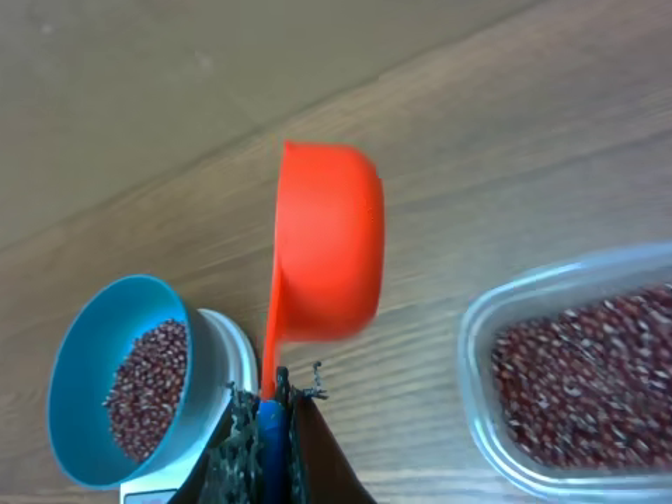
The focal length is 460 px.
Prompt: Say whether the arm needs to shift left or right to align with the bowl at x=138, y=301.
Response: left

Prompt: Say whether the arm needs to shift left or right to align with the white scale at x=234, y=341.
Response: left

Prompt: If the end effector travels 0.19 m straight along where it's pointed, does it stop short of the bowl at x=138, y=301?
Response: yes

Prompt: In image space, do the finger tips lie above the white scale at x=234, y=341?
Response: no

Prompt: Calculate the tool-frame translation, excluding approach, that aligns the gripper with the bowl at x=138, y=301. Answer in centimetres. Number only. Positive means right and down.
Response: [-13.9, 14.8]

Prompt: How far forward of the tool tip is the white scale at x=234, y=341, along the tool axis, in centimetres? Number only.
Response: 26.9

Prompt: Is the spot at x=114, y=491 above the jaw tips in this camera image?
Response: no

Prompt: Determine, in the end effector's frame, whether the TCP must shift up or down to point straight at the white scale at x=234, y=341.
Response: down

